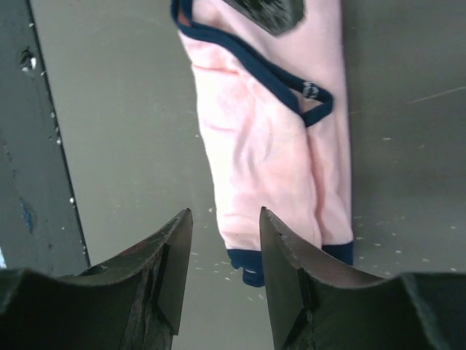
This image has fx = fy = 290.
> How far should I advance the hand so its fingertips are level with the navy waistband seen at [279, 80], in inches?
Roughly 2.3 inches ahead of the tips.
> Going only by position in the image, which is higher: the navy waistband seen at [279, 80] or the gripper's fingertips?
In the image, the navy waistband seen at [279, 80] appears higher than the gripper's fingertips.
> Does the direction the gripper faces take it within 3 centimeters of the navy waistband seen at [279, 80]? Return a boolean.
False
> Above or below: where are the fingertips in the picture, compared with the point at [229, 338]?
The fingertips appear above the point at [229, 338] in the picture.
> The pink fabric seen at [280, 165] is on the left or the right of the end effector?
right
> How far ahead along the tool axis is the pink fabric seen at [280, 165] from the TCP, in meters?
0.031 meters.
